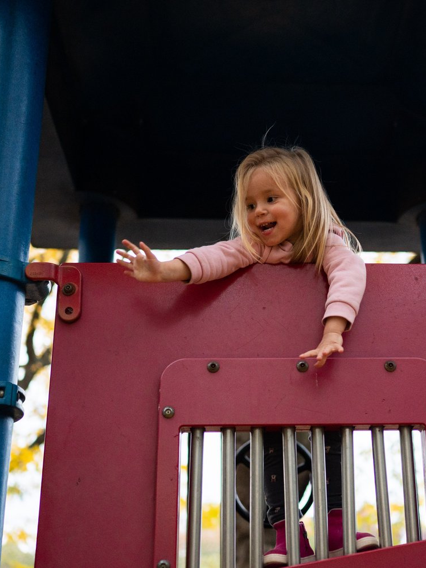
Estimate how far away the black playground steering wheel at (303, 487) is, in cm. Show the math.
Edge pixels: (249, 440), (249, 520)
Real span ~ 25.5 cm
Span in the image = 520 - 440 = 80 px
Focal length ~ 770 px
Distance from the camera = focal length * real span / span in the image = 770 * 25.5 / 80 = 245.4 cm
